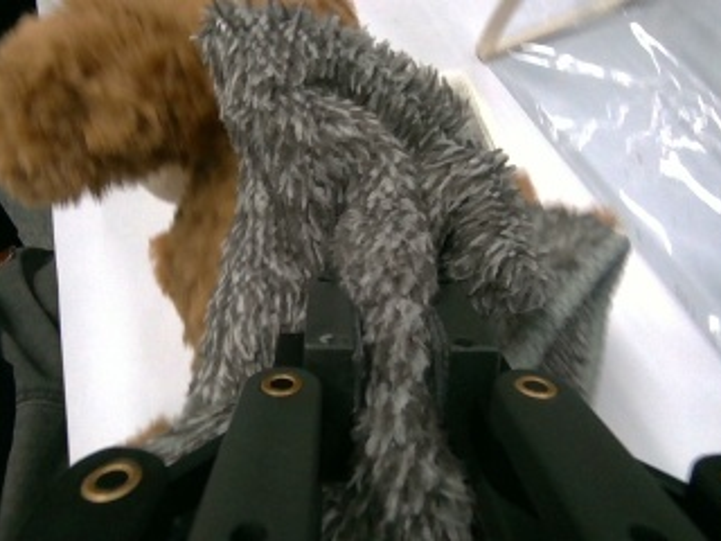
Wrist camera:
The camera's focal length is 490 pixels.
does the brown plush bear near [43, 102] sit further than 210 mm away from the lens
No
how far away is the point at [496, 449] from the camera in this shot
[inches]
3 in
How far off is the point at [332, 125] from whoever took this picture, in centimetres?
11 cm
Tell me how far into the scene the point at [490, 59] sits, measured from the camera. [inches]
13 in
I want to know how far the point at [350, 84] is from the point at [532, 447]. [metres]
0.10 m
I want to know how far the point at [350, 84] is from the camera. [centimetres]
12 cm
